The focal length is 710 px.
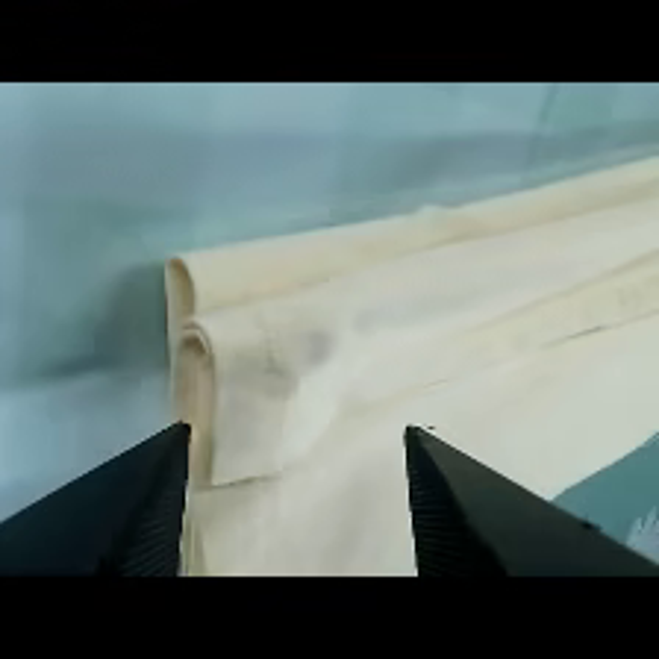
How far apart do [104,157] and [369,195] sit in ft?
0.254

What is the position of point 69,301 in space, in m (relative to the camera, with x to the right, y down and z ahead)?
(-0.053, -0.009, 0.157)

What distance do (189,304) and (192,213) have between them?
22 mm

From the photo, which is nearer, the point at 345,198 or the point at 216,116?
the point at 216,116

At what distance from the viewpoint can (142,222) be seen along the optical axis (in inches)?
6.30

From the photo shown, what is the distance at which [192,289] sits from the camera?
16.9 cm

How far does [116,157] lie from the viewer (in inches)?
5.92

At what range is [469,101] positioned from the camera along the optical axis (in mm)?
206

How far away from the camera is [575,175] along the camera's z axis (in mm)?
253

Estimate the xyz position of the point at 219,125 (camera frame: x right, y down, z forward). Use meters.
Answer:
(-0.020, -0.049, 0.162)

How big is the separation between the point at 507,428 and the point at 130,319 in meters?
0.173

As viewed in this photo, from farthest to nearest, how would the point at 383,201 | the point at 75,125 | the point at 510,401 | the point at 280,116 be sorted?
1. the point at 510,401
2. the point at 383,201
3. the point at 280,116
4. the point at 75,125

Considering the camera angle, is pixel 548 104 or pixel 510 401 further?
pixel 510 401

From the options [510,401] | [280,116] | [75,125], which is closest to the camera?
[75,125]

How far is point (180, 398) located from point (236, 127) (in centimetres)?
6.6

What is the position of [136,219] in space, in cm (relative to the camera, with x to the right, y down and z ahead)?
(-3.8, -2.7, 15.9)

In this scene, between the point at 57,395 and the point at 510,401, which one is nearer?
the point at 57,395

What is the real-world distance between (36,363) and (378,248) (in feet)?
0.315

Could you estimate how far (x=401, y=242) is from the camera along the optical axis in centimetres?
20.6

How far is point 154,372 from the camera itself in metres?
0.178

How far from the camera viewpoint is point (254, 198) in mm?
175

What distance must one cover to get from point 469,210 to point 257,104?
8.5 centimetres

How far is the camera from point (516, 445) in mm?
292
